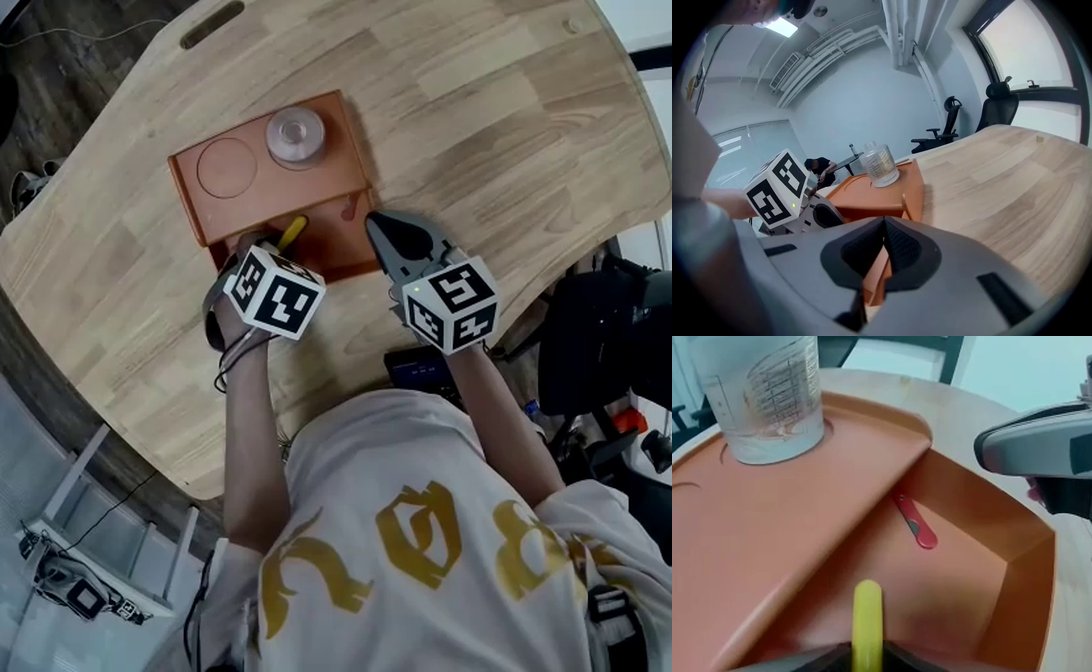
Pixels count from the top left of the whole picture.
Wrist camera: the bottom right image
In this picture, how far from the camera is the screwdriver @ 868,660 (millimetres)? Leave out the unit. 79
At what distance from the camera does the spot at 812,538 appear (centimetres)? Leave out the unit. 6.9
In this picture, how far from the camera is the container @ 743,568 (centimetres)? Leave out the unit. 5.5
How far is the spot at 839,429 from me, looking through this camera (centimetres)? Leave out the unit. 13.2
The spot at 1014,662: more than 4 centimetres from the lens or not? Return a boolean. true
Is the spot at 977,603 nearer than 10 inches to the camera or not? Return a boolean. true
